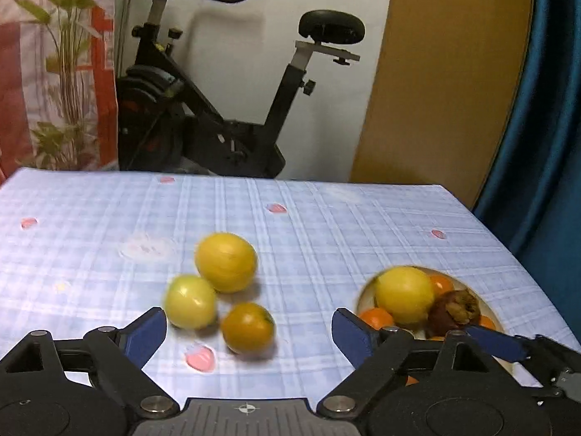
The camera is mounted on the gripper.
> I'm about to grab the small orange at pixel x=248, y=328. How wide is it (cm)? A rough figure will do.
5 centimeters
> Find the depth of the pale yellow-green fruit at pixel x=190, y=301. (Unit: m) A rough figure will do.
0.25 meters
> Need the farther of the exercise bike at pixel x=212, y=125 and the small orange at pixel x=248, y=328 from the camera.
The exercise bike
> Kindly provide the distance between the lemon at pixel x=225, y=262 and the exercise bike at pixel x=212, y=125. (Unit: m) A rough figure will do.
0.70 meters
